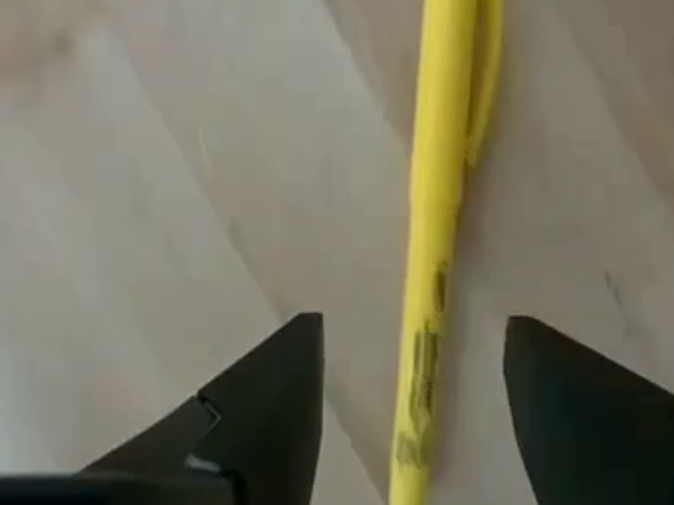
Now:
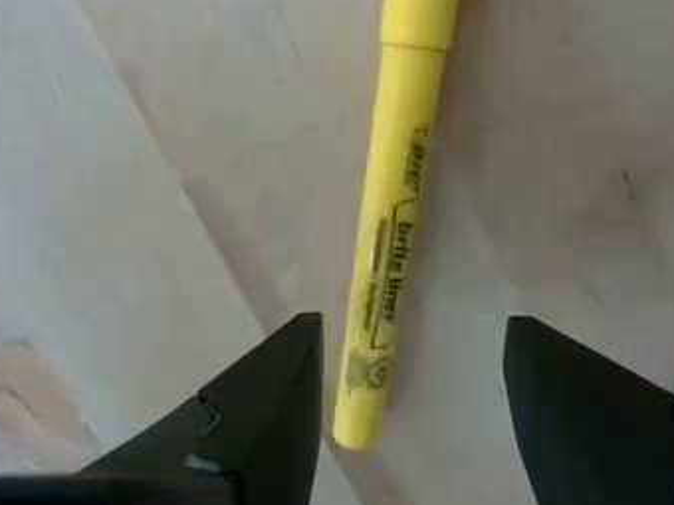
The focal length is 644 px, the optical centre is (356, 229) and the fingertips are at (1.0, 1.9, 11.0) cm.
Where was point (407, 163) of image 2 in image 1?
[434, 288]
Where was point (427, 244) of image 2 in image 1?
[455, 352]
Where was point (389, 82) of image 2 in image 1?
[417, 231]
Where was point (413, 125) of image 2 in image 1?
[436, 260]
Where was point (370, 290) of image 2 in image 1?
[412, 386]
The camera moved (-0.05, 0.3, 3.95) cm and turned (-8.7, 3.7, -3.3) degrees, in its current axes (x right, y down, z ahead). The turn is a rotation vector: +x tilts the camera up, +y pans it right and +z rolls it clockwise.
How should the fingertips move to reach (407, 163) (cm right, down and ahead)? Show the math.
In image 1: (434, 288)
Lens distortion: small
Corrected for the turn = (434, 288) rotated by (8.7, -3.7, 3.3) degrees = (391, 193)
Disparity in y = 193 − 163 = 30 px
Pixels from centre = 193 − 229 = -36 px
Depth = (focal length × move down − pixels from centre × move ahead) ÷ disparity = (644 × 0.3 − (-36) × 3.95) ÷ 30 = (193.2 − (-142.2)) ÷ 30 = 335.4 ÷ 30 = 11.2 cm
Right of the camera = (x − centre x) × depth ÷ focal length = (407 − 356) × 11.2 ÷ 644 = 0.9 cm
Down from the camera = (y − centre y) × depth ÷ focal length = (163 − 229) × 11.2 ÷ 644 = -1.1 cm
Offset = (right, down, depth) − fingertips = (0.9, -1.1, 11.2) − (1.0, 1.9, 11.0) = (-0.1, -3.0, 0.2) cm
If I closed now, would that point be between the fingertips? no
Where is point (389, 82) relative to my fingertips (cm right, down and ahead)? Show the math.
In image 1: (417, 231)
Lens distortion: small
Corrected for the turn = (417, 231) rotated by (8.7, -3.7, 3.3) degrees = (378, 135)
Disparity in y = 135 − 82 = 53 px
Pixels from centre = 135 − 229 = -94 px
Depth = (focal length × move down − pixels from centre × move ahead) ÷ disparity = (644 × 0.3 − (-94) × 3.95) ÷ 53 = (193.2 − (-371.3)) ÷ 53 = 564.5 ÷ 53 = 10.7 cm
Right of the camera = (x − centre x) × depth ÷ focal length = (389 − 356) × 10.7 ÷ 644 = 0.5 cm
Down from the camera = (y − centre y) × depth ÷ focal length = (82 − 229) × 10.7 ÷ 644 = -2.4 cm
Offset = (right, down, depth) − fingertips = (0.5, -2.4, 10.7) − (1.0, 1.9, 11.0) = (-0.5, -4.3, -0.3) cm
If I closed now, would that point be between the fingertips? no
